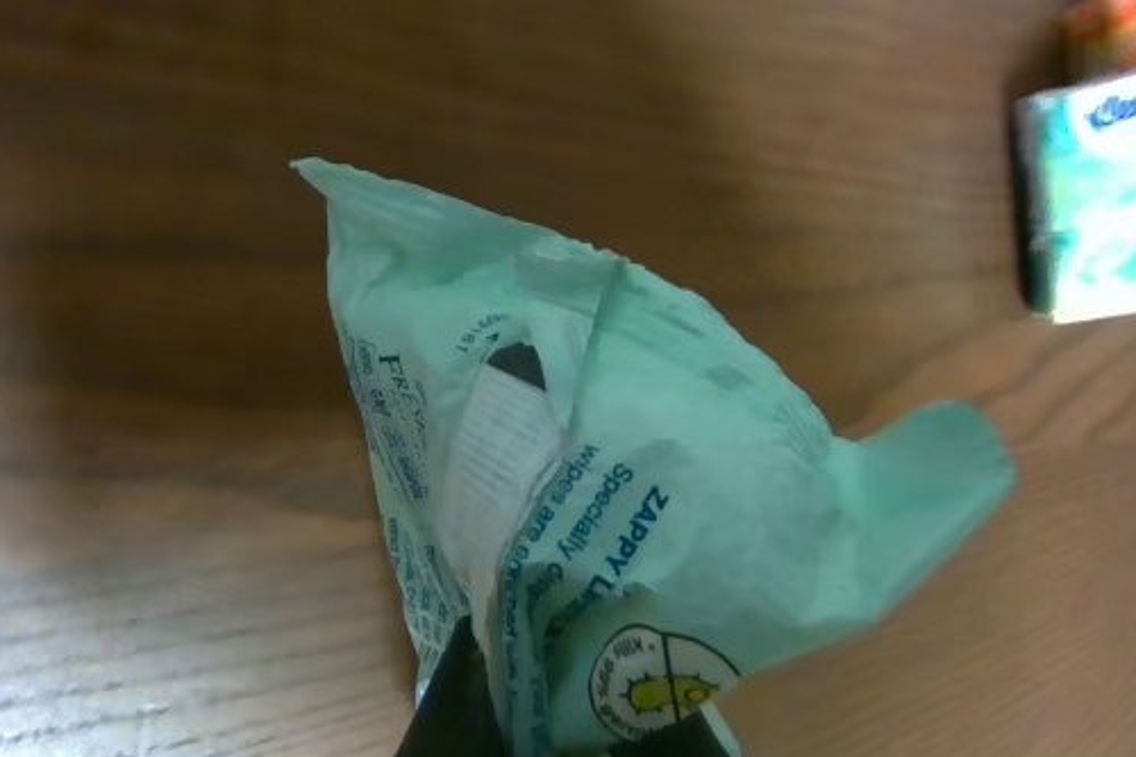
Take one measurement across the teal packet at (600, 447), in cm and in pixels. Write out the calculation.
True span: about 4.5 cm
Edge pixels: (493, 698), (670, 285)
Apparent span = sqrt((670 - 493)^2 + (698 - 285)^2) = 449 px
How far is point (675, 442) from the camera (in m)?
0.07
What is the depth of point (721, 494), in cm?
6.4
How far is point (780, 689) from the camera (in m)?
0.21
